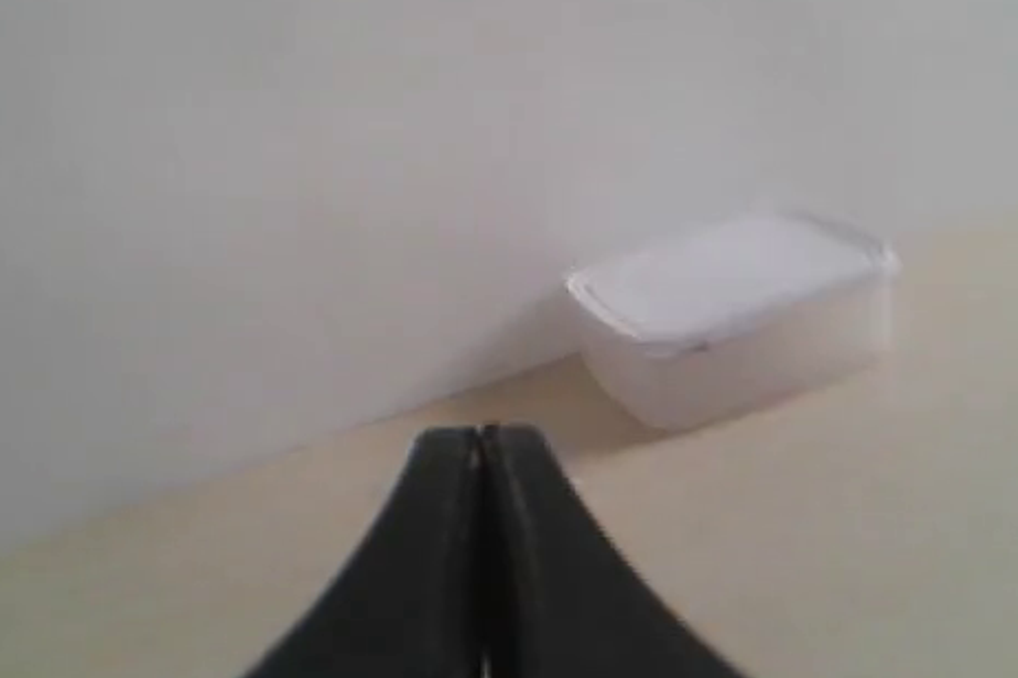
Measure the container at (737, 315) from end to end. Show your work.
Physical size: about 20.2 cm
Endpoints: (585, 361), (897, 268)
Size in pixels = sqrt((897 - 585)^2 + (361 - 268)^2) = 326 px
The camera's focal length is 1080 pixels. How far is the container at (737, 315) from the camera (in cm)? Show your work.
Depth = focal length * physical size / size in pixels = 1080 * 20.2 / 326 = 66.9 cm
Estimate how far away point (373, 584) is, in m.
0.08
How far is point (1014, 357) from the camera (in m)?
0.65
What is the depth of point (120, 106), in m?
0.62
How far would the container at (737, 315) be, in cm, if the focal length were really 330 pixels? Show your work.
Depth = focal length * physical size / size in pixels = 330 * 20.2 / 326 = 20.4 cm
